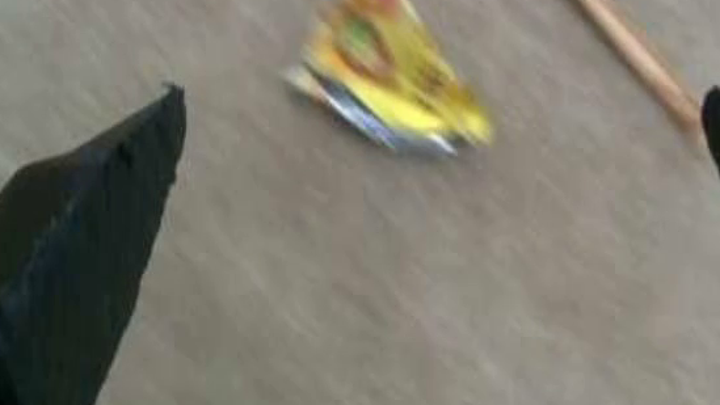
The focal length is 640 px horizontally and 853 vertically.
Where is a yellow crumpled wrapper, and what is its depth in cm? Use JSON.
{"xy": [392, 64], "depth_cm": 37.8}
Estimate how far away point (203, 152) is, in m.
0.327
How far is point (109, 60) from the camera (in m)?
0.339
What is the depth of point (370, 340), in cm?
30.4
